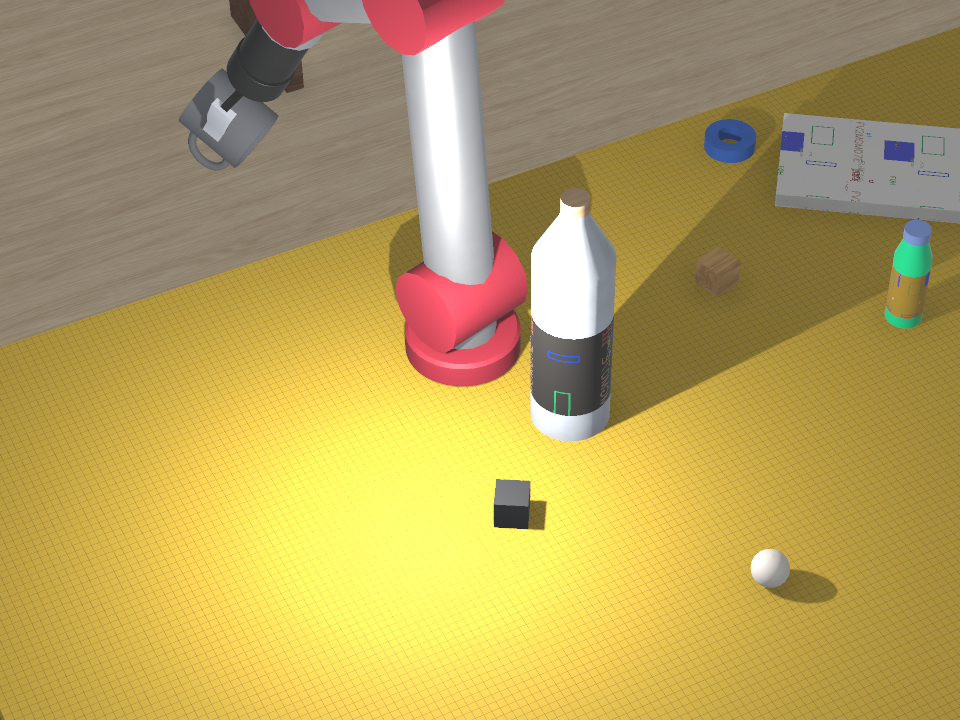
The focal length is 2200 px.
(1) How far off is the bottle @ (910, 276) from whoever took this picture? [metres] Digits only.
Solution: 2.47
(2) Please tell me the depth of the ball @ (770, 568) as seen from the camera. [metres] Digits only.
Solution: 2.22
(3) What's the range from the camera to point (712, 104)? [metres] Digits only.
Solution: 4.03
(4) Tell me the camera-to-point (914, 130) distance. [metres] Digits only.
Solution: 2.75
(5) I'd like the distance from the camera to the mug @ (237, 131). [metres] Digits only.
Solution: 2.62
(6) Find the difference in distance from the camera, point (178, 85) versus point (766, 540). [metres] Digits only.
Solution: 1.79
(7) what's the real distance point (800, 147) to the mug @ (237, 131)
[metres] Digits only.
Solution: 0.70
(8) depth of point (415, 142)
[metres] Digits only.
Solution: 2.29
